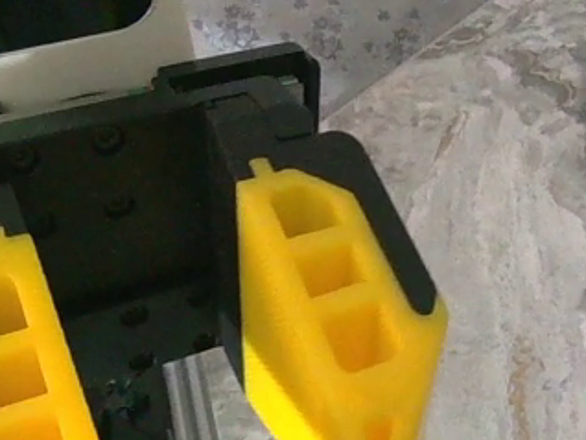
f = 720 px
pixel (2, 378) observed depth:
10.4 cm
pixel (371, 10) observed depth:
70.4 cm
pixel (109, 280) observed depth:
15.3 cm
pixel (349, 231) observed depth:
12.6 cm
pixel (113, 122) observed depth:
13.5 cm
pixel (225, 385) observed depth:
55.2 cm
